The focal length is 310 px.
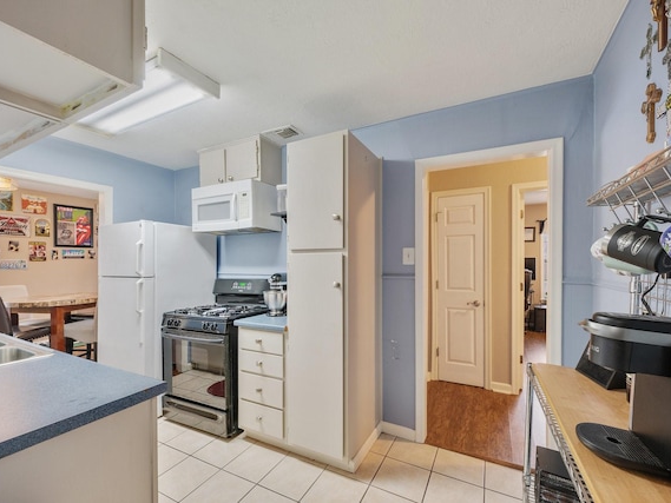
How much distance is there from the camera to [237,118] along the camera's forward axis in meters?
2.34

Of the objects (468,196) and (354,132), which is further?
(468,196)

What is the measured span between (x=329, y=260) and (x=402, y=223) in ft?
2.42

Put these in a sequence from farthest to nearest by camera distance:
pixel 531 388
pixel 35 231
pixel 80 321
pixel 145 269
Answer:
pixel 35 231 > pixel 80 321 > pixel 145 269 > pixel 531 388

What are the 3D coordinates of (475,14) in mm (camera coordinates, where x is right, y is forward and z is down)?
(615, 1365, -1040)

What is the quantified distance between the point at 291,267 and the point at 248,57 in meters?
1.22

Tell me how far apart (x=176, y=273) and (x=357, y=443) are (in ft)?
6.81

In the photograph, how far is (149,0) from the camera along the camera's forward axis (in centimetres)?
126

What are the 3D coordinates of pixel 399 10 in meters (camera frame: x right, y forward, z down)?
(0.27, 1.34, -1.04)

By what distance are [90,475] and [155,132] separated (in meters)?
2.47

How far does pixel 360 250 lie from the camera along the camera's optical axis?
2024 mm

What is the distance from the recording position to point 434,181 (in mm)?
3412

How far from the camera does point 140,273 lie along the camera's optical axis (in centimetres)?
259

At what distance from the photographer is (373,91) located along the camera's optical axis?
6.51 feet

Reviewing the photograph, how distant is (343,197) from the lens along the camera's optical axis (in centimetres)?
186

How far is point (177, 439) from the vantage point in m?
2.29

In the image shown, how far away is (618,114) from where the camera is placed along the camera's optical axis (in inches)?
57.2

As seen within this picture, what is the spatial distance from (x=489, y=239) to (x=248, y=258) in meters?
2.44

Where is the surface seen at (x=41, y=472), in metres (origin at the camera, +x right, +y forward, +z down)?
(-0.72, 0.76, 0.54)

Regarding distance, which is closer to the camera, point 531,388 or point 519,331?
point 531,388

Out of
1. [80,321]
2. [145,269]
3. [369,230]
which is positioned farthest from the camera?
[80,321]

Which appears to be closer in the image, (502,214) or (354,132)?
(354,132)

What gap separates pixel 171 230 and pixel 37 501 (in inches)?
92.2
